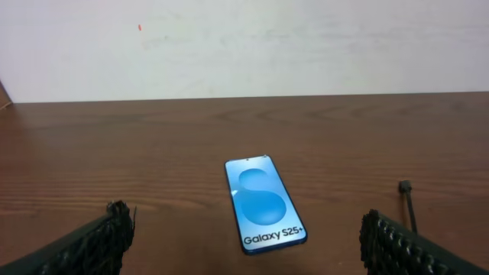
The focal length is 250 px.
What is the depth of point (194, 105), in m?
0.578
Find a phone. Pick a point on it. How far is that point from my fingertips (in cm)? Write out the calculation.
Where the fingertips would meet: pixel (243, 225), depth: about 9.5 cm
Phone: pixel (270, 225), depth: about 28.6 cm
Forward = object depth - fingertip depth = 28.6 - 9.5 = 19.1 cm
Right of the fingertips: about 2.9 cm
Down from the fingertips: about 6.8 cm
Total distance = sqrt(forward^2 + right^2 + down^2) = sqrt(19.1^2 + 2.9^2 + 6.8^2) = 20.5 cm
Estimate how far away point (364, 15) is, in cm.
52.3
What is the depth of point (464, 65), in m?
0.593
